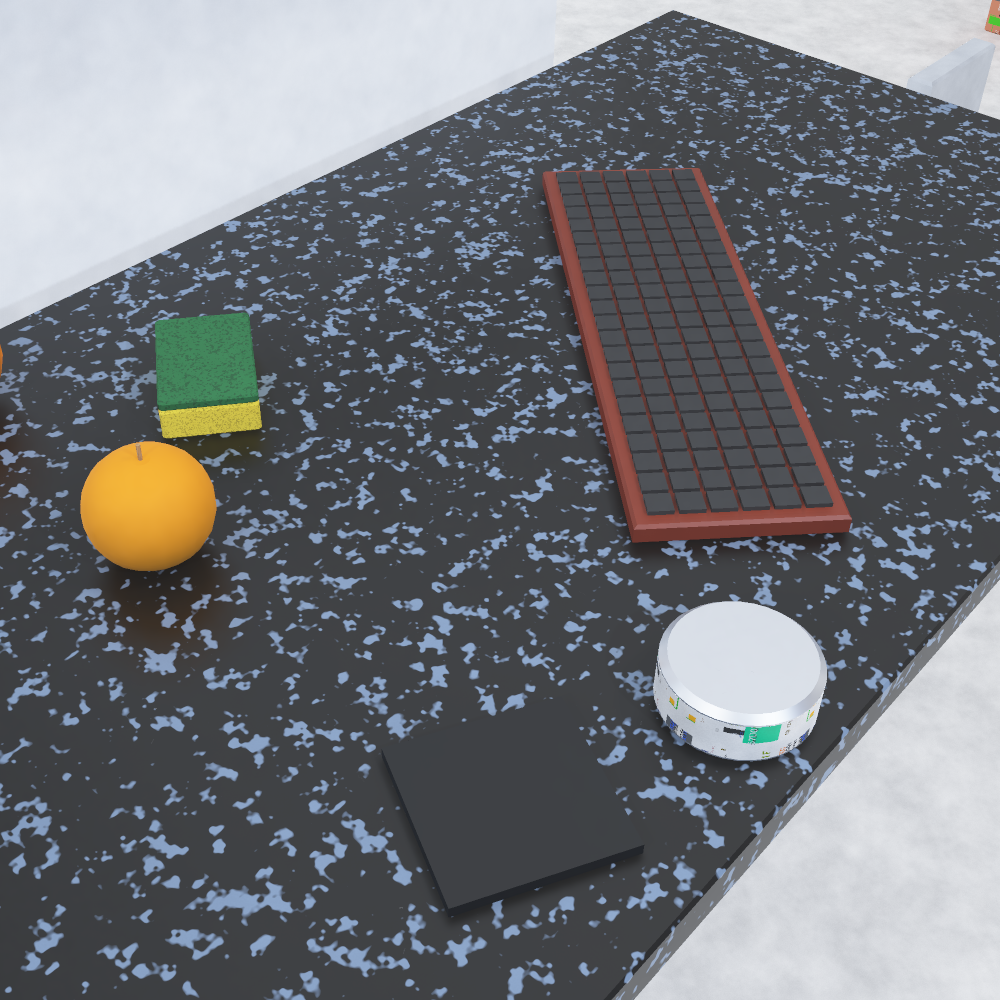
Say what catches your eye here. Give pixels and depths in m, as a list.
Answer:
- can (739, 680): 0.691 m

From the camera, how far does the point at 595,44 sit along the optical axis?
11.082 feet

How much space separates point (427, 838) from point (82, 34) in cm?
75.2

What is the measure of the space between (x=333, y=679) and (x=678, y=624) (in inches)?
7.17

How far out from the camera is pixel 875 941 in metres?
1.545

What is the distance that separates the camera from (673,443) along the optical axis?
86.2cm

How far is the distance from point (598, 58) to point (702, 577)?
28.09 inches

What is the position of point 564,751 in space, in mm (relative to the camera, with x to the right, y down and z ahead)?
(32, 124, 691)

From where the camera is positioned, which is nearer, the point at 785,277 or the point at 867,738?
the point at 785,277

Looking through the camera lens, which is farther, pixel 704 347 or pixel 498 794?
pixel 704 347

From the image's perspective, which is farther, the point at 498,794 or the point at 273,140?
the point at 273,140

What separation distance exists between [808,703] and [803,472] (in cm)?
20.0

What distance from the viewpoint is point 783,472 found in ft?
2.768

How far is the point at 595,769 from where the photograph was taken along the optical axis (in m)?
0.683

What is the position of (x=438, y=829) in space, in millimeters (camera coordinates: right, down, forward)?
(-29, 154, 654)

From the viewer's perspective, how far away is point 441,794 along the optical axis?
0.669 meters

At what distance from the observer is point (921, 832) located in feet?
5.436

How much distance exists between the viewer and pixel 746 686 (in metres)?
0.689
